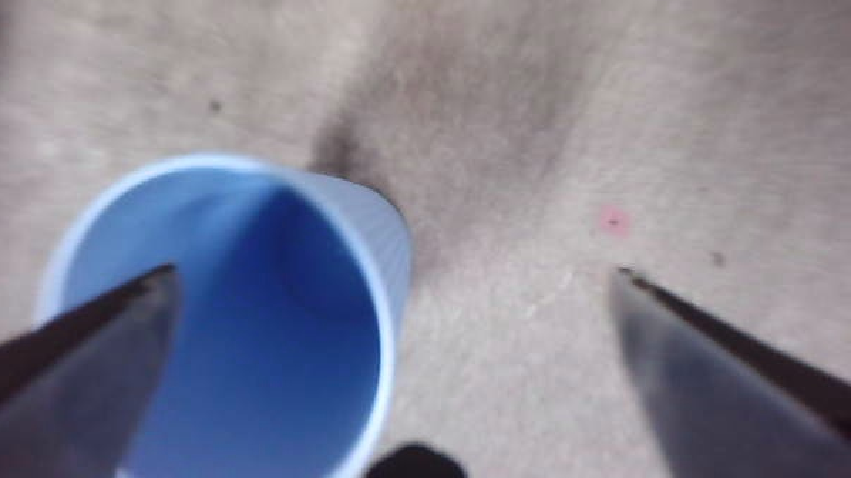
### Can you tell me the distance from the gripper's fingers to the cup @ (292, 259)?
122 millimeters

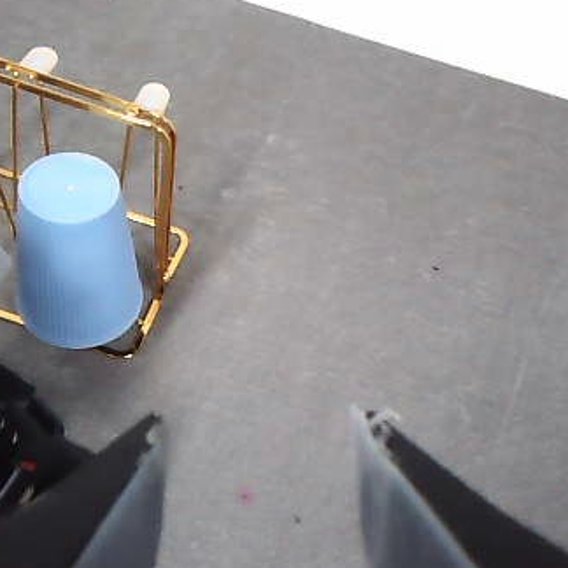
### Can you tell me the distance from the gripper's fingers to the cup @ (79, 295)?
355 millimeters

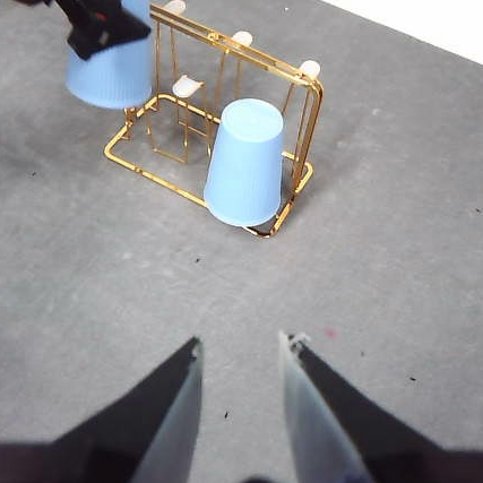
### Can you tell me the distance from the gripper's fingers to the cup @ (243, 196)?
364 millimeters

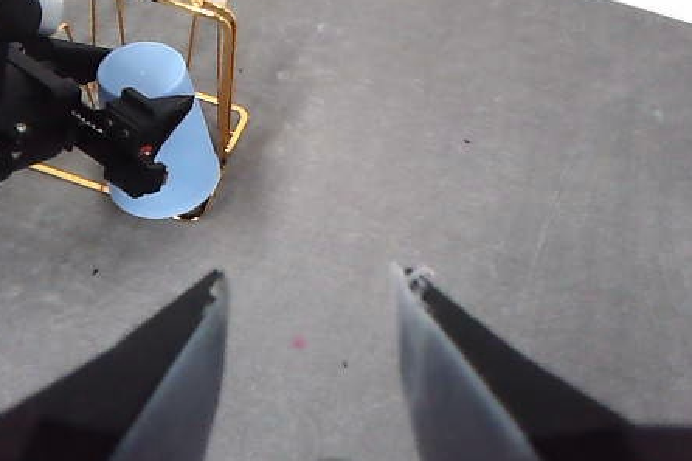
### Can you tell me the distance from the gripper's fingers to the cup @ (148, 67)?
336 millimeters

